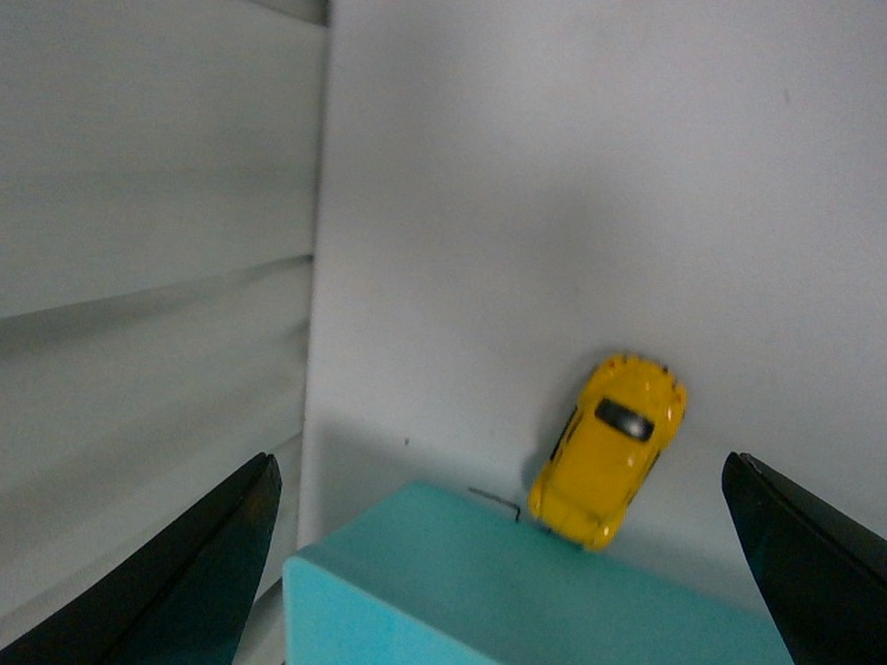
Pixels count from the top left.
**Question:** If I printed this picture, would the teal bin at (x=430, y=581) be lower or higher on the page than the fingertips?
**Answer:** In the picture, the teal bin at (x=430, y=581) appears lower than the fingertips.

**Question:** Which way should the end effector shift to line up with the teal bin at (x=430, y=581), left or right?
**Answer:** Left for the teal bin at (x=430, y=581).

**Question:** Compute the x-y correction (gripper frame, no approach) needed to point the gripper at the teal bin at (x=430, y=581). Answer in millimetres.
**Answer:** The gripper should go 15 mm left and 161 mm down.

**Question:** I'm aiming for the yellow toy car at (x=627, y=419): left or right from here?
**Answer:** For the yellow toy car at (x=627, y=419), it's right.

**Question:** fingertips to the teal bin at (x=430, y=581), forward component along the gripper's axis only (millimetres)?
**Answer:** The teal bin at (x=430, y=581) is 93 mm ahead.

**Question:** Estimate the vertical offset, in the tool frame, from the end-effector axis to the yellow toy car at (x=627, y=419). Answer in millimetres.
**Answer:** It's 84 mm down.

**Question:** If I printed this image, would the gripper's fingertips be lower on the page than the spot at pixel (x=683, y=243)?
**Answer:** Yes.

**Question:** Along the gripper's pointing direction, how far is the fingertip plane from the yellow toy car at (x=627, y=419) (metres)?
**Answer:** It's 0.118 m.

